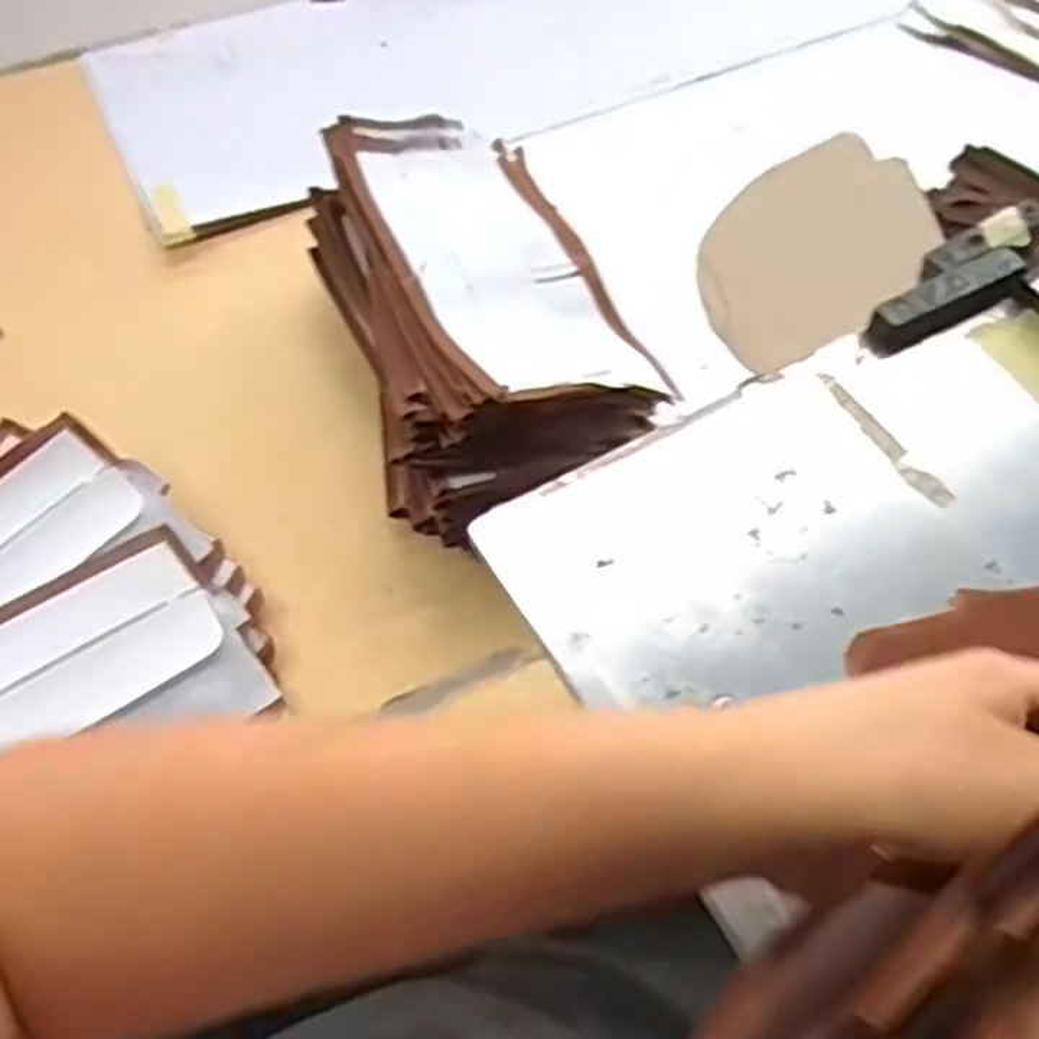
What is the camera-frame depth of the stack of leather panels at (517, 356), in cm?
53.9
